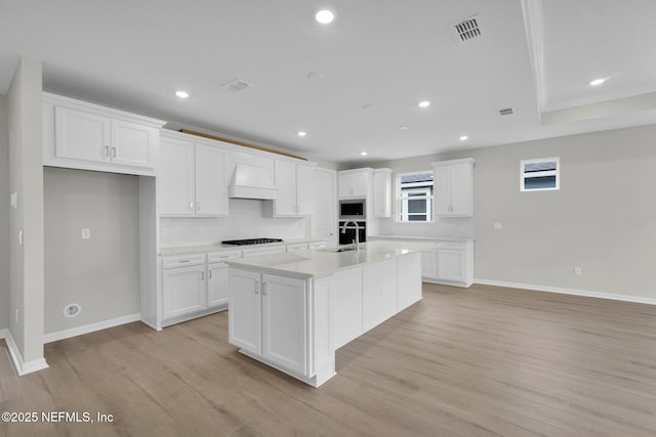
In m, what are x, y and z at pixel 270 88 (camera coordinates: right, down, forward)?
(-0.60, -1.35, 3.08)

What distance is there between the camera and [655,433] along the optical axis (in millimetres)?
1759

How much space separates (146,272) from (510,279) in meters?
5.86

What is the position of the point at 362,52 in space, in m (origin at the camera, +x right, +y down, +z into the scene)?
(0.28, -1.34, 2.41)

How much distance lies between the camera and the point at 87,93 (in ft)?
10.4

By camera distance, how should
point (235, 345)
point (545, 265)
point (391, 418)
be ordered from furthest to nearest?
point (545, 265)
point (235, 345)
point (391, 418)

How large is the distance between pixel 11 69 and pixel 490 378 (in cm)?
480

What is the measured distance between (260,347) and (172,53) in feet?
8.28

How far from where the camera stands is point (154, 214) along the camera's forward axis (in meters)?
3.49

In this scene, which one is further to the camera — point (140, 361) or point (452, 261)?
point (452, 261)

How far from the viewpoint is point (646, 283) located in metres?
4.39

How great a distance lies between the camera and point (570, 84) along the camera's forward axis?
3600mm

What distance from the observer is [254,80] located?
2.90 metres

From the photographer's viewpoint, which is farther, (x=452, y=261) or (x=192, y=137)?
(x=452, y=261)

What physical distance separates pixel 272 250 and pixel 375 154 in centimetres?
310

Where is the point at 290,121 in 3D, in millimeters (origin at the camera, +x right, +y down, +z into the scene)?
(-518, -1348, 4129)

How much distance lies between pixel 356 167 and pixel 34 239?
609 cm

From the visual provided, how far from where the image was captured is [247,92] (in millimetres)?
3180

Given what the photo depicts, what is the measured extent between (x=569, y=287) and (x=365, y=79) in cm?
486

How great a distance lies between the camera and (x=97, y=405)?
2.04 meters

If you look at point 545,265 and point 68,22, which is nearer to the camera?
point 68,22

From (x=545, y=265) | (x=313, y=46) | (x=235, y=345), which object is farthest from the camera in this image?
(x=545, y=265)

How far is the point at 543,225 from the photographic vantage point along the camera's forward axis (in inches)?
203
